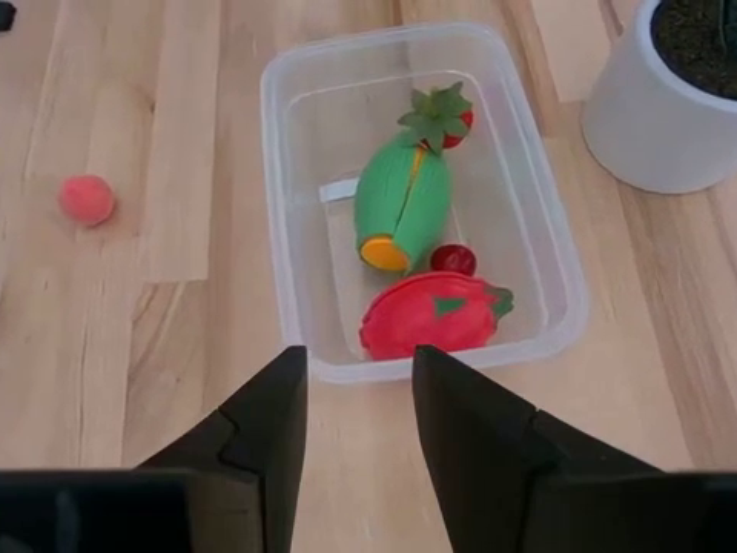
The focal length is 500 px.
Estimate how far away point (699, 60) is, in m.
0.244
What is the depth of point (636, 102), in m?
0.259
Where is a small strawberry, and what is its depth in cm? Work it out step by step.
Location: (438, 122)
Edges: (405, 125), (471, 114)
Apparent size = sqrt((471 - 405)**2 + (125 - 114)**2) = 67 px
Physical size ~ 3.6 cm
Depth = focal length * physical size / apparent size = 500 * 3.6 / 67 = 26.9 cm
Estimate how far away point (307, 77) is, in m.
0.255
